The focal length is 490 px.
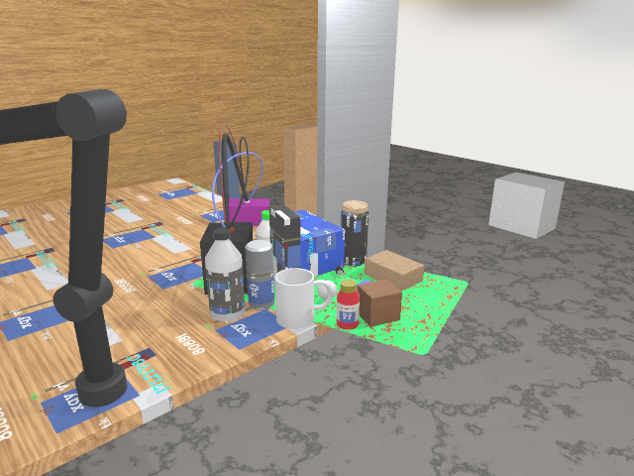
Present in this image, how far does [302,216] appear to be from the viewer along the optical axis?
1.202 meters

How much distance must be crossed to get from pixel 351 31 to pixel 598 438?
6.118 ft

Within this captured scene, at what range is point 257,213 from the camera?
139.8 cm

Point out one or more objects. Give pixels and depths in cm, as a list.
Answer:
- bottle (225, 279): 90.3 cm
- box (284, 238): 96.8 cm

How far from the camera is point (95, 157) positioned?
22.82 inches

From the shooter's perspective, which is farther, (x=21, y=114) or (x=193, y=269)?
(x=193, y=269)

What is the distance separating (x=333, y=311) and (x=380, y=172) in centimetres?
166.3

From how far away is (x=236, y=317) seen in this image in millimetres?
942

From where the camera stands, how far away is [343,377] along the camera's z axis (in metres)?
2.026

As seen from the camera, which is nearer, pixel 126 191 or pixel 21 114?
pixel 21 114

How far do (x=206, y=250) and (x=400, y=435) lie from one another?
1.127 metres

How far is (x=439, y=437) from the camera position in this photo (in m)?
1.719

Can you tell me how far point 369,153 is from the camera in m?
2.427

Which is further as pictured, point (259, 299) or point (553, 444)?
point (553, 444)

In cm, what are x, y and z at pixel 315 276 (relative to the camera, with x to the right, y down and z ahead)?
(-0.3, 8.7, 111.5)

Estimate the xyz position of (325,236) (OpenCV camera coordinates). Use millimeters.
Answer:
(19, -3, 1095)

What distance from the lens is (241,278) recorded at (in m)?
0.928

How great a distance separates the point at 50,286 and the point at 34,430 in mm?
469
